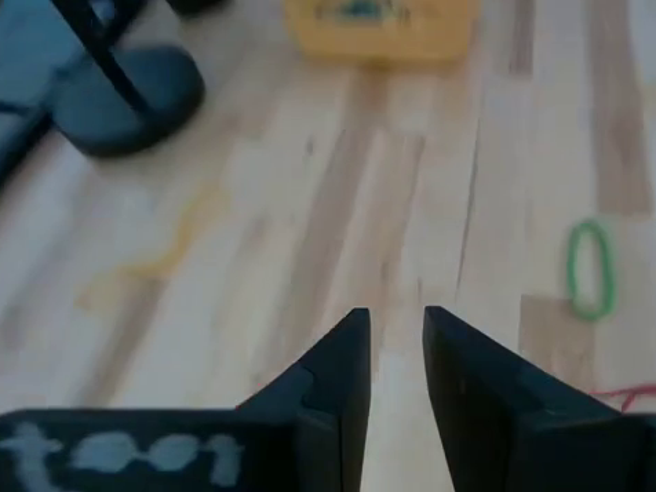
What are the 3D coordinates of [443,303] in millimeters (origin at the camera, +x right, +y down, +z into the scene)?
(80, 40, 306)

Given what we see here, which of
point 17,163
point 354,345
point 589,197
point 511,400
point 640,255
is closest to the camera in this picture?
point 511,400

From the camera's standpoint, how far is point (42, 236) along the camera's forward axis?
417 millimetres

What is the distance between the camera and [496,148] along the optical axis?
14.52 inches

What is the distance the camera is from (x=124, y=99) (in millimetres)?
460

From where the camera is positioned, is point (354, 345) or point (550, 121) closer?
point (354, 345)

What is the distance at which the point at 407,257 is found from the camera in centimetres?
33.1

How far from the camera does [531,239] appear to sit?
31.7 centimetres

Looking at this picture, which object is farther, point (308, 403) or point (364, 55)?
point (364, 55)

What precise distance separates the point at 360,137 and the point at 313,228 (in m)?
0.104

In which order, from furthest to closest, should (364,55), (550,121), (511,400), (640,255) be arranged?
(364,55) > (550,121) > (640,255) > (511,400)

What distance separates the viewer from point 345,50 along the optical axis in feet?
1.452

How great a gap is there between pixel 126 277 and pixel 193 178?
107mm

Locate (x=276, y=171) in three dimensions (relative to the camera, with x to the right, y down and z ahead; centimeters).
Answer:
(-4.5, -6.6, 40.4)

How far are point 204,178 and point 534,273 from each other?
0.957 feet

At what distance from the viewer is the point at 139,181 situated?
1.416 ft

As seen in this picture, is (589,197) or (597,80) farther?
(597,80)

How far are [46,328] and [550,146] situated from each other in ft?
1.414

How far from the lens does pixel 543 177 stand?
344 mm

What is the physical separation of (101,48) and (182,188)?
157 millimetres

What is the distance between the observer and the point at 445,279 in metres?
0.315

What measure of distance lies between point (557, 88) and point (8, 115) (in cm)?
56.4

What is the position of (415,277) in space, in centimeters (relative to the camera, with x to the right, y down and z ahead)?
(6.4, 2.3, 32.0)
